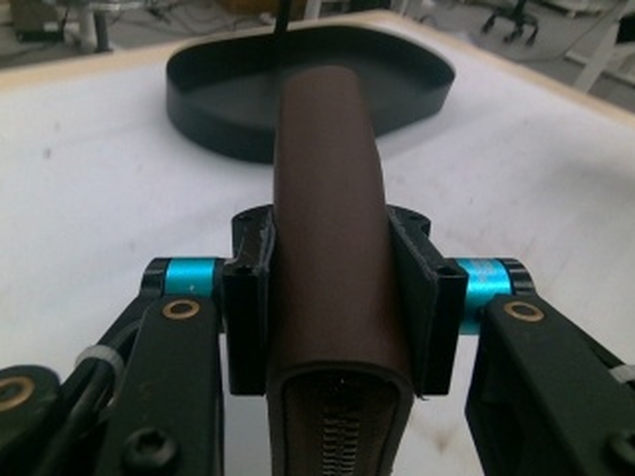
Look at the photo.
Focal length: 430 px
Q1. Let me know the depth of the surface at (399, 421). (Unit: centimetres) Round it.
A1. Approximately 9 centimetres

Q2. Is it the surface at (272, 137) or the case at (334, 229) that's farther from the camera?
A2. The surface at (272, 137)

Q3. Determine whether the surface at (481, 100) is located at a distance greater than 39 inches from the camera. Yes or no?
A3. No

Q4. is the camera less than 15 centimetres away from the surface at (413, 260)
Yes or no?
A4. Yes

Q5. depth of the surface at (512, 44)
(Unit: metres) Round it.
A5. Approximately 3.08 metres

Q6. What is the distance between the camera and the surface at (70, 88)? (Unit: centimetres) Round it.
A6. Approximately 33 centimetres

